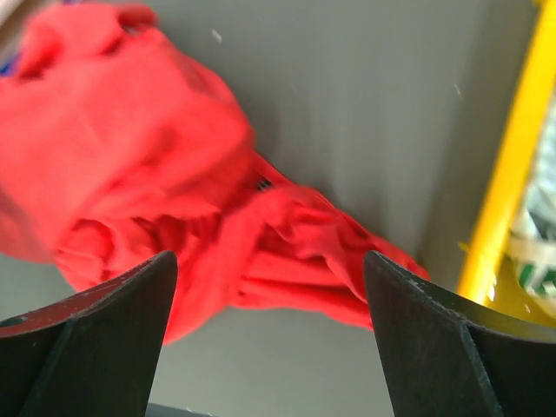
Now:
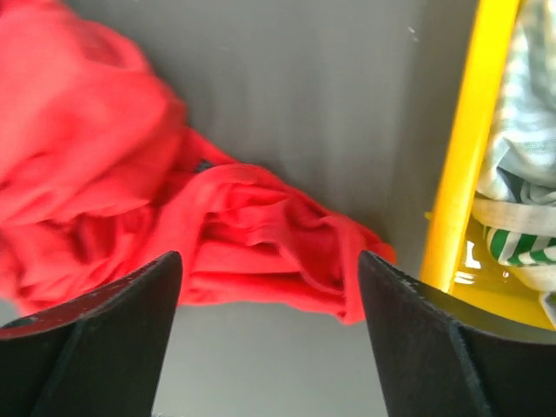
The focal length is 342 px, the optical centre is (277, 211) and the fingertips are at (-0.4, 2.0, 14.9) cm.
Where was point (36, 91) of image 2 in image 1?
[152, 112]
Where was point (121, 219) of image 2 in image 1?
[190, 224]
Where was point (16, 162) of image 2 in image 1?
[128, 166]
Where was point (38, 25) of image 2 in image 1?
[156, 59]
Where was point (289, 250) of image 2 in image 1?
[337, 266]
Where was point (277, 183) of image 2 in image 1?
[329, 207]
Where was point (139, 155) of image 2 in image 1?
[218, 171]
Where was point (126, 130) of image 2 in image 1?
[212, 149]
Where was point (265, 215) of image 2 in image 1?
[316, 232]
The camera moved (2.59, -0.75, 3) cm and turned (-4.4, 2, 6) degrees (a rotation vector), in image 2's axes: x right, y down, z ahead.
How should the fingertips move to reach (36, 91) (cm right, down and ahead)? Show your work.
Match in image 1: (152, 112)
Lens distortion: small
Corrected for the turn = (152, 112) rotated by (4.4, -2, -6) degrees = (124, 96)
Disparity in x = 124 - 36 = 88 px
Pixels from centre = 124 - 277 = -153 px
Depth = (focal length * move right - pixels from centre * move ahead) / disparity = (342 * 2.59 - (-153) * 3) / 88 = (885.78 - (-459)) / 88 = 1344.78 / 88 = 15.3 cm
Right of the camera ~ -11.0 cm
Down from the camera ~ -5.4 cm
From the fingertips = (right, down, depth) - fingertips = (-11.0, -5.4, 15.3) - (-0.4, 2.0, 14.9) = (-10.6, -7.4, 0.4) cm
Would the fingertips close on that exact spot? no
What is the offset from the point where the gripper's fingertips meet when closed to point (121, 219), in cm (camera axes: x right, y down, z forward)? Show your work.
Match in image 1: (190, 224)
Lens distortion: small
Corrected for the turn = (190, 224) rotated by (4.4, -2, -6) degrees = (178, 208)
Disparity in x = 178 - 121 = 57 px
Pixels from centre = 178 - 277 = -99 px
Depth = (focal length * move right - pixels from centre * move ahead) / disparity = (342 * 2.59 - (-99) * 3) / 57 = (885.78 - (-297)) / 57 = 1182.78 / 57 = 20.8 cm
Right of the camera ~ -9.6 cm
Down from the camera ~ 0.5 cm
From the fingertips = (right, down, depth) - fingertips = (-9.6, 0.5, 20.8) - (-0.4, 2.0, 14.9) = (-9.2, -1.5, 5.9) cm
Would the fingertips close on that exact spot? no
